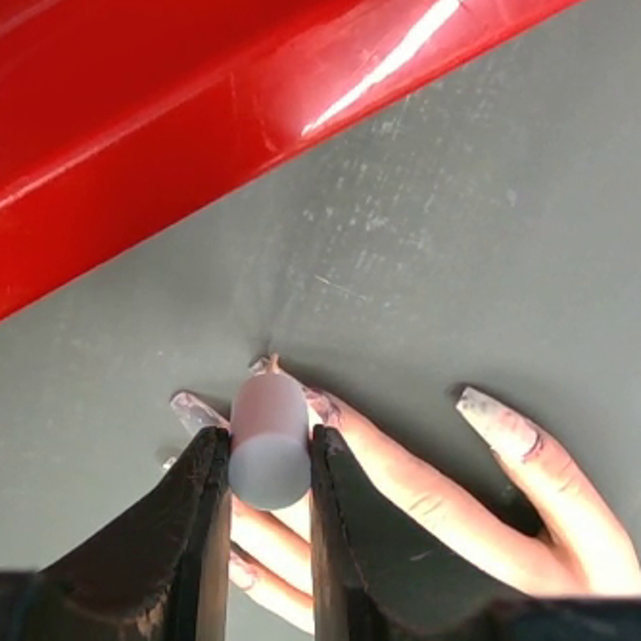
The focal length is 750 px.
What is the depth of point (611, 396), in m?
0.218
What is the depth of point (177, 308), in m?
0.178
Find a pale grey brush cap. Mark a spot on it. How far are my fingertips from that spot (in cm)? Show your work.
Where the fingertips would meet: pixel (269, 445), depth: about 14.9 cm
Pale grey brush cap: pixel (269, 440), depth: about 13.3 cm
Ahead = object depth - fingertip depth = 13.3 - 14.9 = -1.6 cm
Right of the fingertips: about 0.0 cm
Down from the fingertips: about -0.3 cm
Total distance = sqrt(ahead^2 + right^2 + down^2) = sqrt((-1.6)^2 + 0.0^2 + (-0.3)^2) = 1.6 cm
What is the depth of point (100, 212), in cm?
8.1
